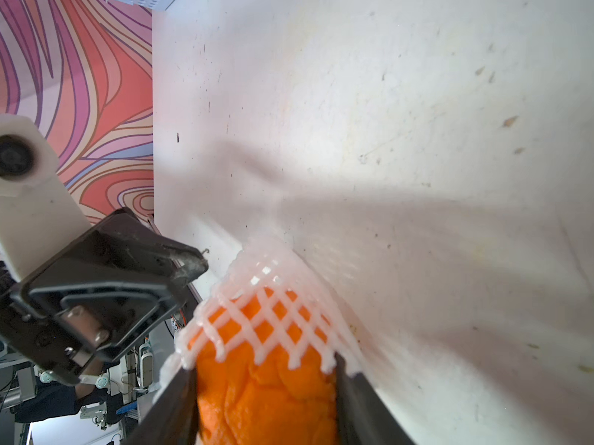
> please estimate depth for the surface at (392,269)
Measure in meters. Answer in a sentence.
I'd say 0.125 metres.
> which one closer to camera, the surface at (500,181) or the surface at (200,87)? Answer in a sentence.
The surface at (500,181) is the nearer one.
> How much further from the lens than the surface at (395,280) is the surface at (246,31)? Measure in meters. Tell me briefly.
Around 0.084 metres, I think.
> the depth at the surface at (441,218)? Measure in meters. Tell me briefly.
About 0.107 metres.
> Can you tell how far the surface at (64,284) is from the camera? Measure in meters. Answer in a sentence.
The depth is 0.130 metres.
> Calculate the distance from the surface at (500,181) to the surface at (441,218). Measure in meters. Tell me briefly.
About 0.022 metres apart.
